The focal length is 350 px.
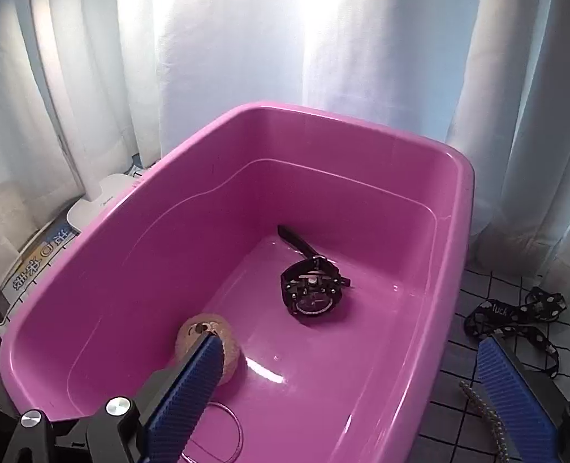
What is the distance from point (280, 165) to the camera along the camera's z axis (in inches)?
15.45

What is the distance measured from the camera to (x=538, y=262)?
0.37m

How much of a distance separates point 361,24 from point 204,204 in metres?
0.23

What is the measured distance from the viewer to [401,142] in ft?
1.00

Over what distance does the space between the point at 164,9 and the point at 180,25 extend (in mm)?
28

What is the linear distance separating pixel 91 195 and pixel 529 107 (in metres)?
0.64

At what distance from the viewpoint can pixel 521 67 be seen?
0.23 m

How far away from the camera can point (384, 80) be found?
29.6cm

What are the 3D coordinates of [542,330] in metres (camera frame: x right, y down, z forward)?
(0.318, 0.126, 0.337)

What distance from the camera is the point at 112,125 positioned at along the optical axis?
1.864 ft

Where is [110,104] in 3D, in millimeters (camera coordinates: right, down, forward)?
(-328, -227, 551)

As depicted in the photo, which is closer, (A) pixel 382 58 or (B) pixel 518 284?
(A) pixel 382 58

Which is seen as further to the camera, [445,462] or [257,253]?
[257,253]

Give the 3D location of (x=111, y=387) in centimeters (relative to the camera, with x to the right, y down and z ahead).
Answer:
(-16.6, 13.8, 26.8)

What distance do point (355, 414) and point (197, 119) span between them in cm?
38.6

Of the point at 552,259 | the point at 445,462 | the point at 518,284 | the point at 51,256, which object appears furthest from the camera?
the point at 51,256

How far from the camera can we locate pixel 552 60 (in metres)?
0.22

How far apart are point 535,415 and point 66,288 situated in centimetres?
27.5

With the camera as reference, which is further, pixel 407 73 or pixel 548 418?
pixel 407 73

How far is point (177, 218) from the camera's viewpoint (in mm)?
321

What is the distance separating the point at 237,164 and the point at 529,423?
0.35 meters

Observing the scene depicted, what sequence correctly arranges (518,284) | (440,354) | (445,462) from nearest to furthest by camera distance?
(440,354) < (445,462) < (518,284)

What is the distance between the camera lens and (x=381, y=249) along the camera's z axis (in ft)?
1.28
